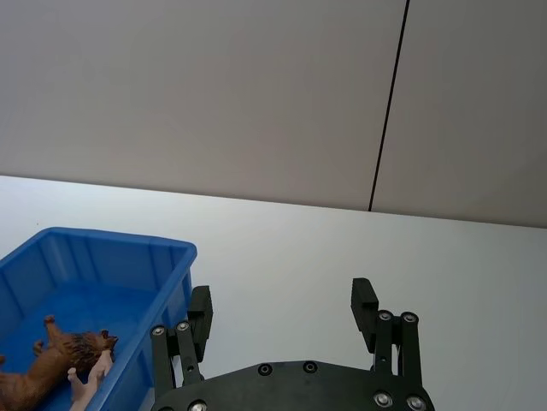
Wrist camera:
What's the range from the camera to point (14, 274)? approximately 325 mm
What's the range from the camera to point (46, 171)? approximately 643 mm
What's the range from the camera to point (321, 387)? approximately 108 mm
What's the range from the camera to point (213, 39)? approximately 483 mm
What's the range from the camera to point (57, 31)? approximately 514 mm
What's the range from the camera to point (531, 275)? approximately 430 mm
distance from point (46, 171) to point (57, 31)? approximately 262 mm
